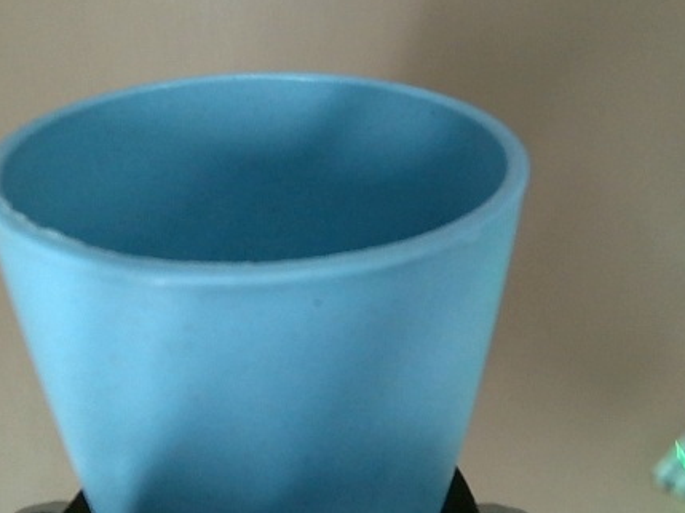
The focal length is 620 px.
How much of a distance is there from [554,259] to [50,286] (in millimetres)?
488

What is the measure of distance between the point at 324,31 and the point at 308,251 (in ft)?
1.13

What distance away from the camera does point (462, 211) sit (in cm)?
11.1

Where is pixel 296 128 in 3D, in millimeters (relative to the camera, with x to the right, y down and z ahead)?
(-10, -26, 126)

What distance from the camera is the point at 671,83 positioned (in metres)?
0.46

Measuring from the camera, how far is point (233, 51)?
44.7 centimetres

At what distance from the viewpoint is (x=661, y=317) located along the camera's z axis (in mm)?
535

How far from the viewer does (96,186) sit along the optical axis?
112 millimetres

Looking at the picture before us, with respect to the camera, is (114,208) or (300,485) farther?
(114,208)

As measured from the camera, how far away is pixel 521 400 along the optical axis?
56.4 centimetres

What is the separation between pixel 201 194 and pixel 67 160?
31 millimetres

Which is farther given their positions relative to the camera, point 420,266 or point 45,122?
point 45,122

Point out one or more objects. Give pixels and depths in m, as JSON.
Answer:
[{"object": "cup", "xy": [264, 363], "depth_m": 0.073}]

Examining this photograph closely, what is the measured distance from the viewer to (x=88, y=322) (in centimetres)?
7.3

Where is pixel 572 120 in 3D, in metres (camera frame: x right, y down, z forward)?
(0.175, -0.104, 0.471)

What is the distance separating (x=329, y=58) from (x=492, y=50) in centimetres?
12.0

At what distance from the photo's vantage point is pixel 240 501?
3.42 inches

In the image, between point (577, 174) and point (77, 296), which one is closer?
point (77, 296)
